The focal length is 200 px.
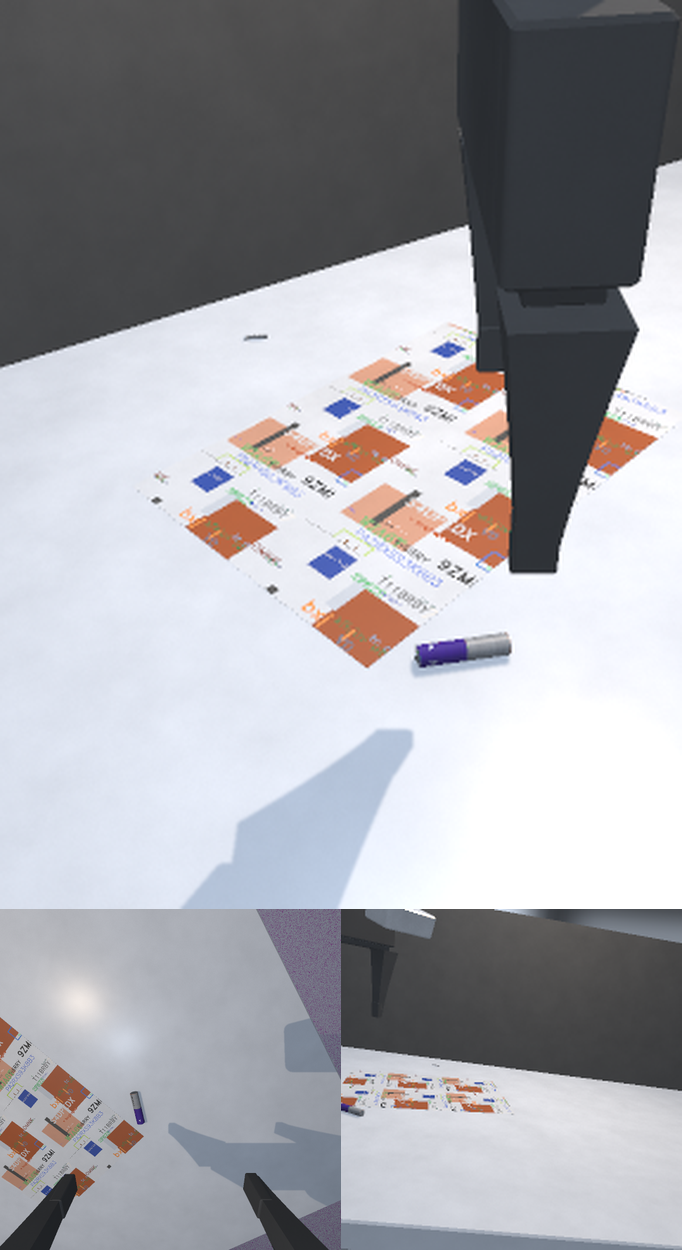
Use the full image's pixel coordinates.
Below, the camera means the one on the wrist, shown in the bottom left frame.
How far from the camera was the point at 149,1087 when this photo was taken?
26.0 centimetres

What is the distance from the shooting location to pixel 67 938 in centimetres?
20.6

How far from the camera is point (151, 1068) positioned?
253mm

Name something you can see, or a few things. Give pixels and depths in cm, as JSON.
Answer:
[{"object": "battery", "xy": [137, 1107], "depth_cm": 25.6}]

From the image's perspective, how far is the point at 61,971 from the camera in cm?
21.5

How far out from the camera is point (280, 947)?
1.023 m

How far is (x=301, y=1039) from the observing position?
25.2 cm

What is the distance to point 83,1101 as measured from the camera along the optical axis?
26.0 centimetres

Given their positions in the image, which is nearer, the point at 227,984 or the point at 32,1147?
the point at 227,984

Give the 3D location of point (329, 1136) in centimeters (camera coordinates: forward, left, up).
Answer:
(29.4, -21.4, -7.8)

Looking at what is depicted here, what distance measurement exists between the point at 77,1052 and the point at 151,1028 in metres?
0.097

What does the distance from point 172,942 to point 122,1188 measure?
0.335 meters

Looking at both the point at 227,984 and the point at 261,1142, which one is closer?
the point at 227,984

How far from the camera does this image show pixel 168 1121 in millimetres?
275

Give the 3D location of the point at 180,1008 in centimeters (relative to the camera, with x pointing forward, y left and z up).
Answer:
(23.4, -1.1, 8.2)

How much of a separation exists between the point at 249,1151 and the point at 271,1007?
0.191 metres

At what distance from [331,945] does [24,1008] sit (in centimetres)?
135.6
